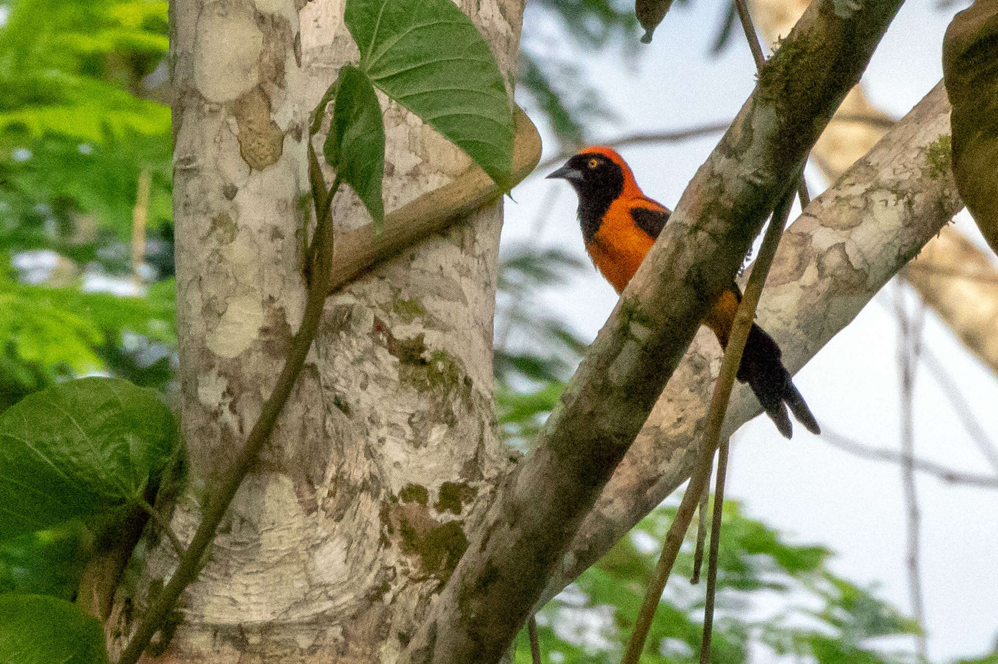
The camera sees the bird @ (629, 246) at a depth of 68.2 centimeters.
The camera sees the spot at pixel (238, 263) at a depth of 41.1 centimeters.
The camera sees the spot at pixel (582, 411) at a depth of 38.2 centimeters.
The camera sees the spot at pixel (382, 415) at a depth of 44.9 centimeters.
The camera sees the spot at pixel (758, 112) at a depth of 36.5 centimeters.
The vector from the bird @ (629, 246) to the spot at pixel (238, 263) has a length of 30.6 centimeters.
